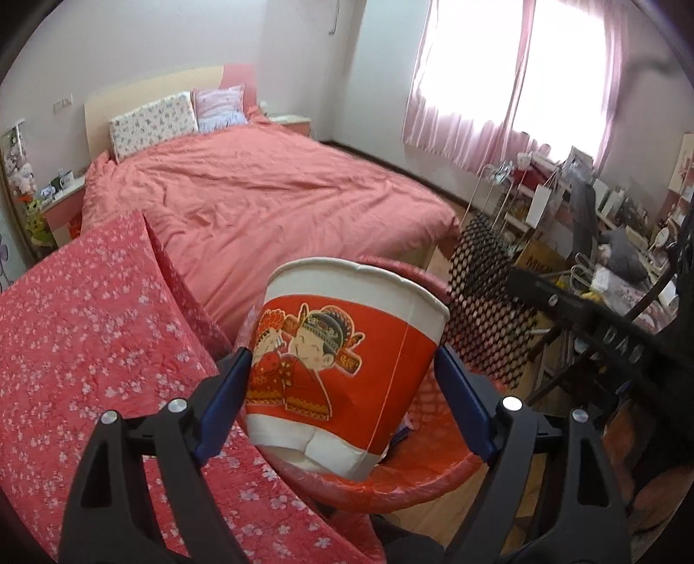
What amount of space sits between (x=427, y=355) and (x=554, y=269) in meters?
1.780

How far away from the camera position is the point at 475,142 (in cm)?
167.1

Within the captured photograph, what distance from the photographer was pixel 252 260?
62.7cm

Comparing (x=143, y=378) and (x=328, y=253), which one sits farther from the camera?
(x=328, y=253)

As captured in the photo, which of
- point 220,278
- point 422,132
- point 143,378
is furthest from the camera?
point 422,132

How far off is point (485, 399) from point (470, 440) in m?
0.015

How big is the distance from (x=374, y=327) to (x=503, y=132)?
212.6cm

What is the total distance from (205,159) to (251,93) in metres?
1.081

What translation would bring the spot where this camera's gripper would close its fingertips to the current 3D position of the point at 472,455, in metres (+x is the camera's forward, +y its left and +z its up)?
(0.039, -0.104, -0.107)

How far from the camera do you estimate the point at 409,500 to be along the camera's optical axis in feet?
0.472

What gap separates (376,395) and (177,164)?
146.2cm

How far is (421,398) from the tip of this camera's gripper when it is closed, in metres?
0.290

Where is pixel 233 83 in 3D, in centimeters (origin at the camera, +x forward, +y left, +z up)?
(154.8, 90.6, 160.6)

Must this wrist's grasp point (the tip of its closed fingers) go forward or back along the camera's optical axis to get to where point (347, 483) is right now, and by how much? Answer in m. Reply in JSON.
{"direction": "forward", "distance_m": 0.023}

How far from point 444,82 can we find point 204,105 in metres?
1.874

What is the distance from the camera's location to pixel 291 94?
6.803 ft

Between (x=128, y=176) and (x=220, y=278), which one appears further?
(x=128, y=176)

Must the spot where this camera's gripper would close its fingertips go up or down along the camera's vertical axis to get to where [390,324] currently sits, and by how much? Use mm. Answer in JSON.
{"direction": "up", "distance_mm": 19}

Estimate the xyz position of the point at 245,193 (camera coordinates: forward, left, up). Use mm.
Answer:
(903, 374, 335)

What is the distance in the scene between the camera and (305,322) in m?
0.101

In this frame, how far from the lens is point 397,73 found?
188.2 centimetres

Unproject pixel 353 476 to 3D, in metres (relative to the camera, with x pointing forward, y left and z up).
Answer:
(0.084, -0.003, -0.074)

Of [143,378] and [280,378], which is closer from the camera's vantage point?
[280,378]

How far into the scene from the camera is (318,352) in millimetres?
96

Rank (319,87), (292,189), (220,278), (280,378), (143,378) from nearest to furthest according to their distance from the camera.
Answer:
(280,378), (143,378), (220,278), (292,189), (319,87)

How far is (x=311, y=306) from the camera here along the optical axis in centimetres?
10.3

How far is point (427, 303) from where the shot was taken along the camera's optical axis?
110 mm
